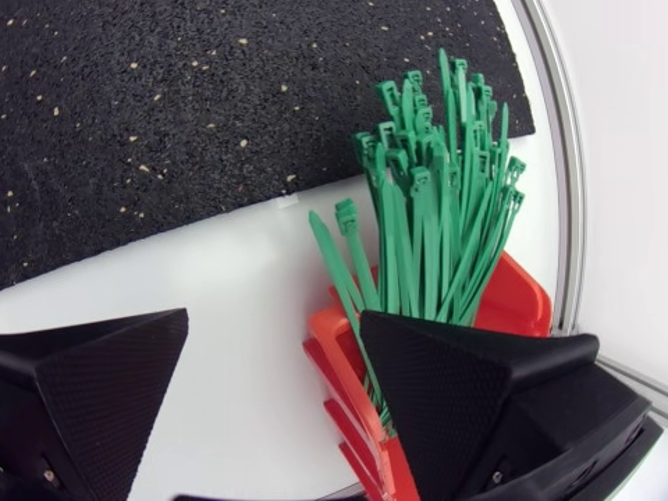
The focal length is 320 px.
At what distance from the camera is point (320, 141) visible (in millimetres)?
204

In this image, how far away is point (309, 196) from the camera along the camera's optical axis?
21.8 centimetres

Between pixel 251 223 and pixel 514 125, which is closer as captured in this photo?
pixel 251 223

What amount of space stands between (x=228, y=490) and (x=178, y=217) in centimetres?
28.4

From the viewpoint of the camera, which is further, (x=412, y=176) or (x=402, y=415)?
(x=412, y=176)

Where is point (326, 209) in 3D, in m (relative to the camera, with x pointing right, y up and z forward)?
(-0.005, 0.029, 0.227)

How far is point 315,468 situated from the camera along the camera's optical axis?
286mm

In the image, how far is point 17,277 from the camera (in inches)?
5.23

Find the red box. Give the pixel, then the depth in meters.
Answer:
[336, 365], 0.152 meters

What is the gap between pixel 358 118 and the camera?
0.695 feet

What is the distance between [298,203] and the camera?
0.216m

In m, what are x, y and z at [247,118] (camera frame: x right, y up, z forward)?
(-0.053, 0.083, 0.181)

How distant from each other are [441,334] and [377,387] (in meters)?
0.181

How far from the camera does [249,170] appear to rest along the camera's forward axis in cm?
18.9

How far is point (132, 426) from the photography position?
61 mm

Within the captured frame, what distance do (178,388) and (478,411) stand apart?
224 mm

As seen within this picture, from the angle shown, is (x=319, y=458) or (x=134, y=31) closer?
(x=134, y=31)

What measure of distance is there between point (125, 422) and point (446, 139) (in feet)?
0.555
